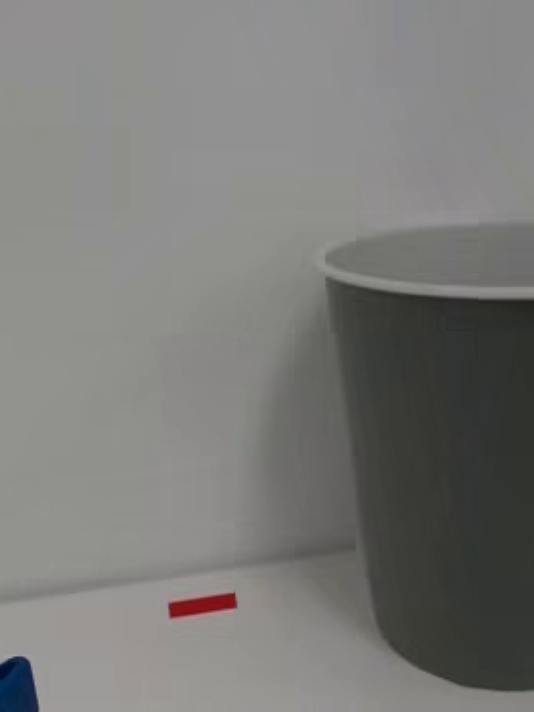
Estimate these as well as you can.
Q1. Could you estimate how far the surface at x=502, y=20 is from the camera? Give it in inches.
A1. The depth is 18.5 in.

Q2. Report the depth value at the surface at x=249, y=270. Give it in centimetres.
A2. The depth is 48.2 cm.

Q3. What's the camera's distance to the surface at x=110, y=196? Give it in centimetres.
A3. It's about 45.8 cm away.

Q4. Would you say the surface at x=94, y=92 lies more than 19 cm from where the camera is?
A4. Yes

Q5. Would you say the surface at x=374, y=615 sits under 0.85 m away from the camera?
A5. Yes

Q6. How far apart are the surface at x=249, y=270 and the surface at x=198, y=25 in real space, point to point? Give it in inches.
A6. It's about 5.4 in.

